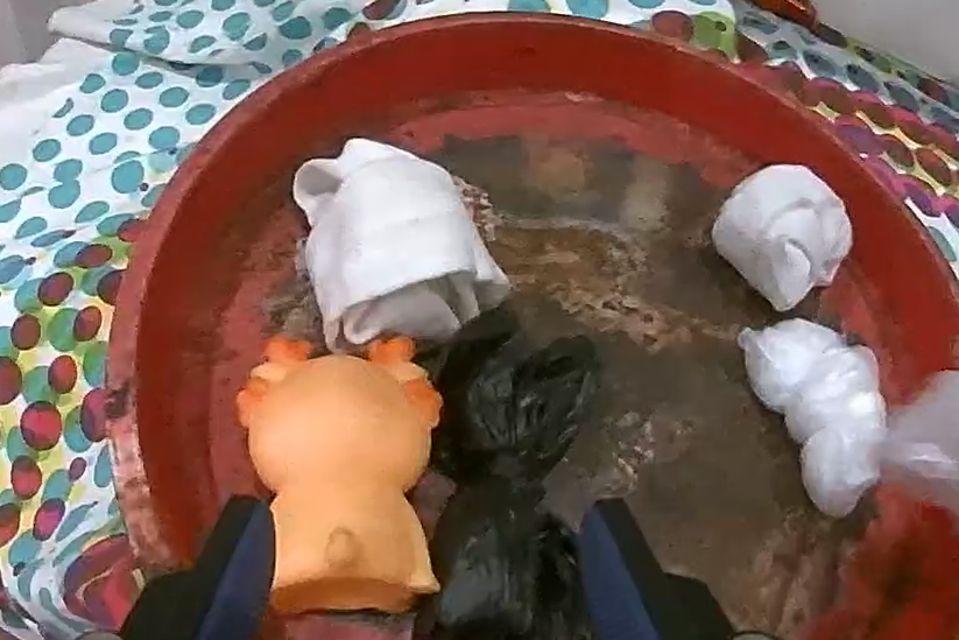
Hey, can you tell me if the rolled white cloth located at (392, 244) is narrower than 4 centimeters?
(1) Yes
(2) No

2

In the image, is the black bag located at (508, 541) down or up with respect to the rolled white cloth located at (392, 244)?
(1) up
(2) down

2

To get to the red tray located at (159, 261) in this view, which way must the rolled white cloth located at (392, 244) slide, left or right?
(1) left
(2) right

1

